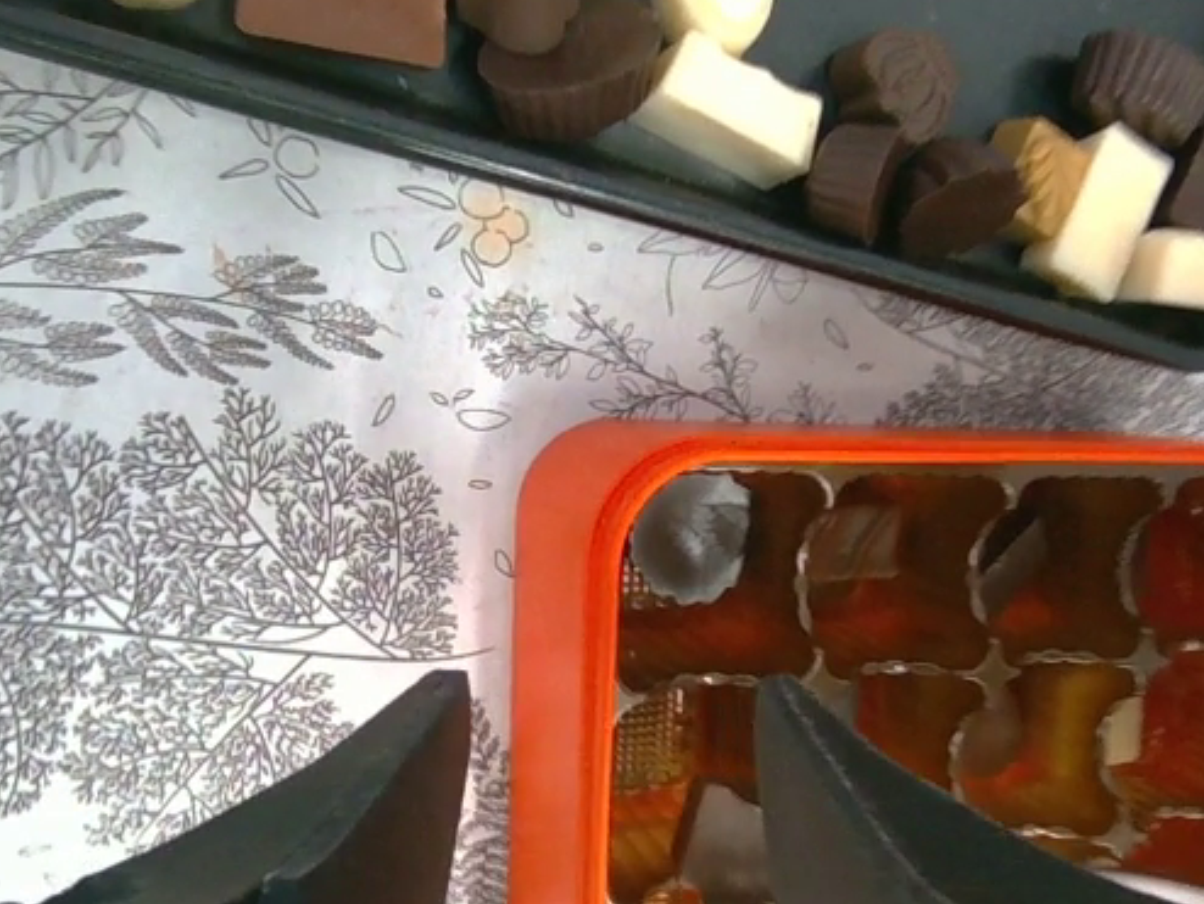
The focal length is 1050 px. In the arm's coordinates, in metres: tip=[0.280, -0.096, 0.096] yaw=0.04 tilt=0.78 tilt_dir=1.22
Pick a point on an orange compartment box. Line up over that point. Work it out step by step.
Orange compartment box: pixel (605, 464)
Spot straight below the gripper: (477, 584)
Offset right in the picture: about 0.014 m
Offset up in the picture: about 0.028 m
Picture right, in the arm's axes = (cos(yaw), sin(yaw)) = (cos(0.04), sin(0.04)) = (0.999, 0.040)
Picture up, in the arm's axes = (-sin(yaw), cos(yaw)) = (-0.040, 0.999)
Move = offset right * picture right + offset up * picture up = 0.014 * (0.999, 0.040) + 0.028 * (-0.040, 0.999) = (0.013, 0.029) m
Target = tip + move = (0.280, -0.096) + (0.013, 0.029) = (0.293, -0.067) m
Distance to move = sqrt(0.013^2 + 0.029^2) = 0.032 m
Lined up already (within 0.02 m)? 0.032 >= 0.02, so no
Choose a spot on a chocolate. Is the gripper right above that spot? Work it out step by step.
Chocolate: pixel (893, 74)
Spot straight below the gripper: (477, 584)
Offset right in the picture: about 0.087 m
Offset up in the picture: about 0.110 m
Picture right, in the arm's axes = (cos(yaw), sin(yaw)) = (cos(0.04), sin(0.04)) = (0.999, 0.040)
Picture up, in the arm's axes = (-sin(yaw), cos(yaw)) = (-0.040, 0.999)
Move = offset right * picture right + offset up * picture up = 0.087 * (0.999, 0.040) + 0.110 * (-0.040, 0.999) = (0.083, 0.113) m
Target = tip + move = (0.280, -0.096) + (0.083, 0.113) = (0.363, 0.017) m
Distance to move = sqrt(0.083^2 + 0.113^2) = 0.140 m
Lined up (within 0.02 m)? 0.140 >= 0.02, so no
